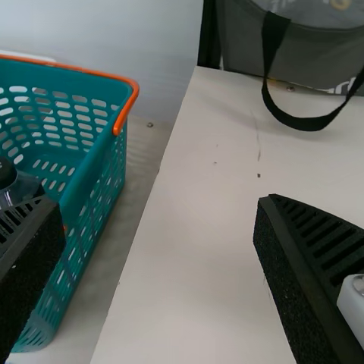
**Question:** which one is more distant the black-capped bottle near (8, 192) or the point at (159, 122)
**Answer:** The more distant is the point at (159, 122).

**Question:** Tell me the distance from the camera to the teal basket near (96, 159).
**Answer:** 12.5 inches or so.

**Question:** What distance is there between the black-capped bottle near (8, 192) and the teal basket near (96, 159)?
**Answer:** Best guess: 4.9 inches.

